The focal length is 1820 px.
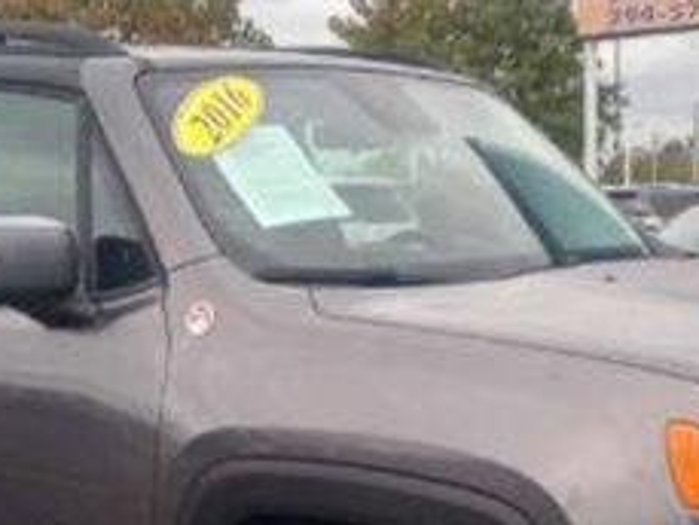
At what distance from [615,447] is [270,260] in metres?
0.95

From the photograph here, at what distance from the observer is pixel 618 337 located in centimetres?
330

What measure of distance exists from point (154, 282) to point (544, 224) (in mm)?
1019

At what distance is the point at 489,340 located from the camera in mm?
3304

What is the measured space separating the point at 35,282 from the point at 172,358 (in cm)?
31

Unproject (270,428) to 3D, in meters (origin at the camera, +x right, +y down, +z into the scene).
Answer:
(-0.15, 0.31, 3.43)

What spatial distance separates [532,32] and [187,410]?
29.2 m

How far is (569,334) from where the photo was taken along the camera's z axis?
10.9 ft

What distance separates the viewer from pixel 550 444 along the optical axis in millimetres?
3103

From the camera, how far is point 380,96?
14.6ft

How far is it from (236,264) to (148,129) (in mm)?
423

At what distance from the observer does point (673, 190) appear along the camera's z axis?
22.7m

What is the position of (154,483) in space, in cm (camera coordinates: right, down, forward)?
(-38, 44, 362)

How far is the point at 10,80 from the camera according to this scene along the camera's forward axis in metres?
4.24

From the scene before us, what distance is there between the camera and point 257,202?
153 inches

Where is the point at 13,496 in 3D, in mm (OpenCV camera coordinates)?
(-703, 493, 3884)

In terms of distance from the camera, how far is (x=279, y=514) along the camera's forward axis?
3.44 meters

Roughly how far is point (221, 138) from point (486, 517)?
123 cm
